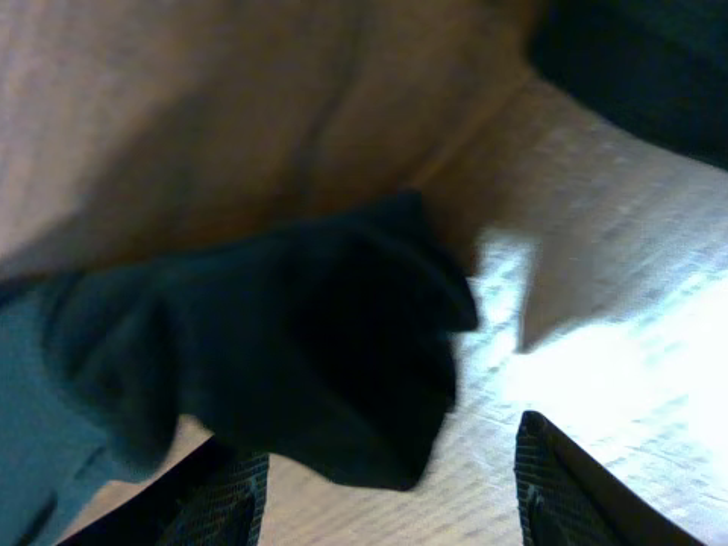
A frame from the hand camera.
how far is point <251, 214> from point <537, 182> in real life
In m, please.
Approx. 0.063 m.
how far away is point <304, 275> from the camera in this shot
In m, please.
Approx. 0.108 m.
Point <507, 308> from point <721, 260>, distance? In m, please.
Approx. 0.040 m.
